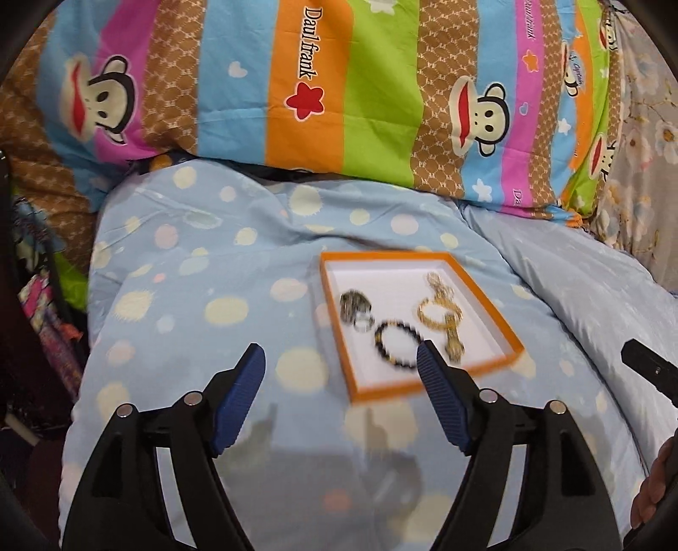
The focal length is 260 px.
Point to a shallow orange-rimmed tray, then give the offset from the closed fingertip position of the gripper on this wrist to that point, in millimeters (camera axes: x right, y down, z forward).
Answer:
(483, 305), offset (194, 6, 180)

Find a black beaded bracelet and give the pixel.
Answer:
[398,346]

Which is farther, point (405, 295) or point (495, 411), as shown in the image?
point (405, 295)

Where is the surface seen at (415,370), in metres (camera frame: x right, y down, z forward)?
(0.078, 0.096, 0.243)

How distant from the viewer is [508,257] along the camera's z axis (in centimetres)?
43.3

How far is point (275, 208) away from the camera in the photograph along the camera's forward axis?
40.5cm

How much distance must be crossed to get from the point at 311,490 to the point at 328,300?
0.200 m

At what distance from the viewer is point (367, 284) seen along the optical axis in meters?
0.345

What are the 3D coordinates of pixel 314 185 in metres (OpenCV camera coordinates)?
(-0.045, -0.166, 0.459)

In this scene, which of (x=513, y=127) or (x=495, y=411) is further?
(x=513, y=127)

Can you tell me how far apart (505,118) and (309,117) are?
463mm

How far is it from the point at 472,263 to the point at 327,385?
315mm

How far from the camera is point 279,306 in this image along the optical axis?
0.969 ft

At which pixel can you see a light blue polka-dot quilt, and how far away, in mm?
(191,305), 275 mm

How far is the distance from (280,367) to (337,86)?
43.7 centimetres

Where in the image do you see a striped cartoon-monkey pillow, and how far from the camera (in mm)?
[297, 85], 343 mm

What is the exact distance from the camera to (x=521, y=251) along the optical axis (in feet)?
1.370

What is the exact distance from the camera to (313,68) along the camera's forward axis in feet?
1.111

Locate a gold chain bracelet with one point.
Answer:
(437,316)

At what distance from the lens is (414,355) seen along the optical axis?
0.258 meters

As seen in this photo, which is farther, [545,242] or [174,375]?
[545,242]

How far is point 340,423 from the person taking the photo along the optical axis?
0.192m
